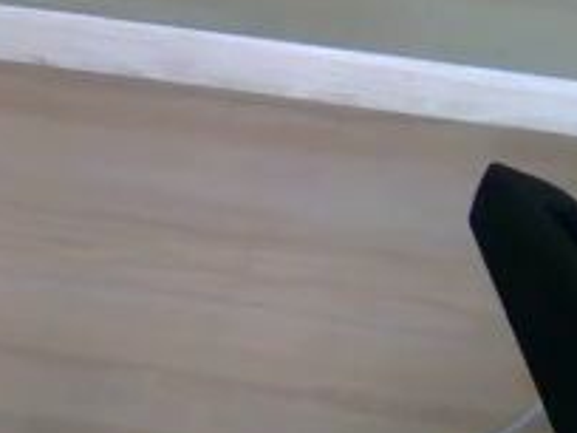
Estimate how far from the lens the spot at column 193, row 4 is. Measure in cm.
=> About 28.9 centimeters.
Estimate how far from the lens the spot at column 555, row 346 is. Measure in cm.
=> About 12.1 centimeters.
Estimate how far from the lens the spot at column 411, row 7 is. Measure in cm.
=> About 32.1 centimeters.
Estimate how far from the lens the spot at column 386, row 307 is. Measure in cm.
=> About 90.5 centimeters.
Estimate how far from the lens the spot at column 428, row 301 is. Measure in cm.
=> About 90.4 centimeters.
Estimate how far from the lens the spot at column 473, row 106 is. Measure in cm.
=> About 29.2 centimeters.
